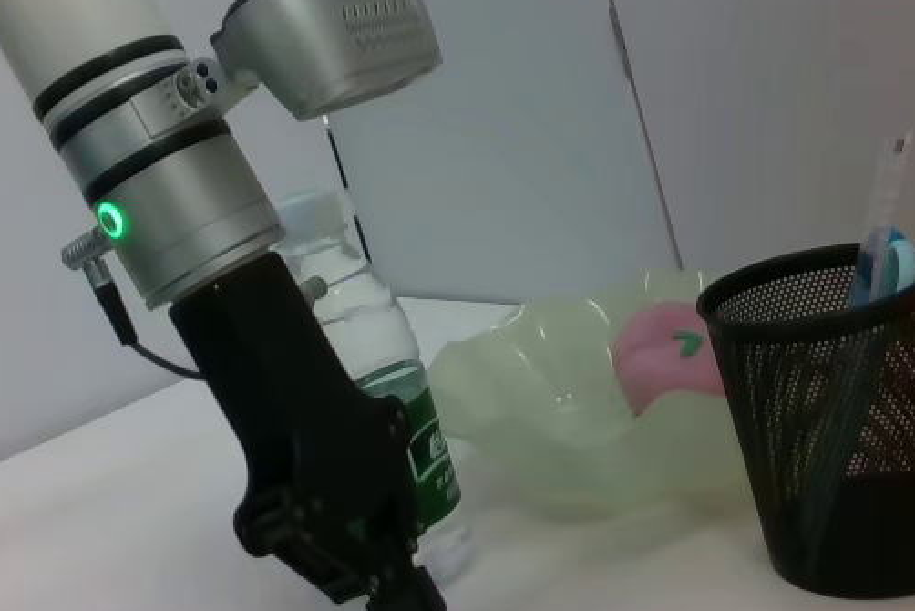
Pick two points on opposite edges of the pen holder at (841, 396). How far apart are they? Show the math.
Actual size ≈ 12.9 cm
Opposite edges: (811, 250), (874, 596)
Apparent size = √((874 - 811)² + (596 - 250)²) = 352 px
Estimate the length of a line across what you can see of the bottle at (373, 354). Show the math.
Actual size ≈ 17.8 cm
Opposite edges: (301, 194), (468, 563)
Apparent size = √((468 - 301)² + (563 - 194)²) = 405 px
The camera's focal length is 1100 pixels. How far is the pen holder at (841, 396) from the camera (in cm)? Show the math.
Distance from the camera = focal length × actual size / apparent size = 1100 × 12.9 / 352 = 40.3 cm
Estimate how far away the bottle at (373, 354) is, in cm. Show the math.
Distance from the camera = focal length × actual size / apparent size = 1100 × 17.8 / 405 = 48.3 cm
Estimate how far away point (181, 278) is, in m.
0.35
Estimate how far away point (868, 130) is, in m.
0.58
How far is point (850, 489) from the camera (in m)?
0.38
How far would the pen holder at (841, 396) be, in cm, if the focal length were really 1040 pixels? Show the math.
Distance from the camera = focal length × actual size / apparent size = 1040 × 12.9 / 352 = 38.1 cm
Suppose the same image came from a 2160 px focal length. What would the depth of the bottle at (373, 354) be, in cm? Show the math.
Distance from the camera = focal length × actual size / apparent size = 2160 × 17.8 / 405 = 94.9 cm
